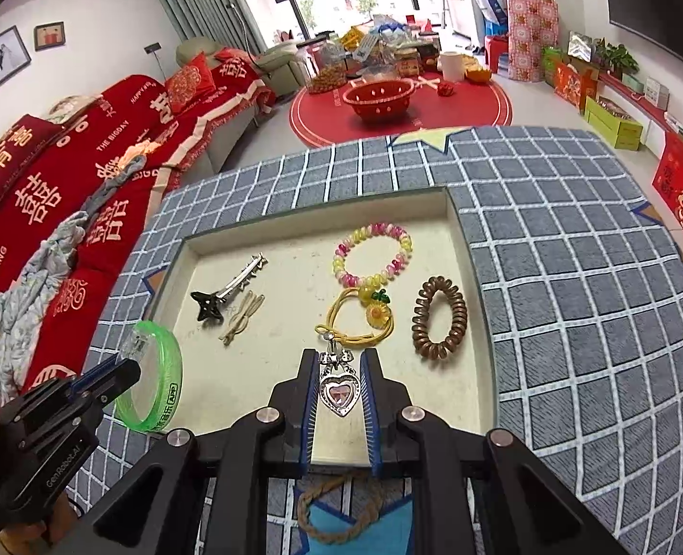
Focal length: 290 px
Q: How much distance lies between pixel [334, 153] and pixel [256, 110], point to point? (Unit: centimetres) Just the number.
A: 193.5
Q: Tell me if pixel [256, 110] is farther away than pixel [536, 283]. (yes/no)
A: Yes
Q: Looking at this photo, what's the depth of pixel [101, 239]? (Unit: centimetres) Just the number.
A: 76.2
Q: Tell me the distance from the viewpoint to pixel [561, 269]. (Unit: centimetres) Just the number.
A: 19.5
Q: Nearer to camera: pixel [233, 329], or pixel [334, 153]?
A: pixel [233, 329]
Q: What's the depth to pixel [484, 415]? (Unit: centimetres) Just the number.
A: 14.8
Q: What distance separates pixel [101, 239] from pixel [561, 269]? (Unit: centimetres) Just the number.
A: 116.9
Q: Estimate, in the real 3D scene, the distance from pixel [233, 329] to pixel [484, 415]. (Unit: centimetres) Just the number.
A: 20.9
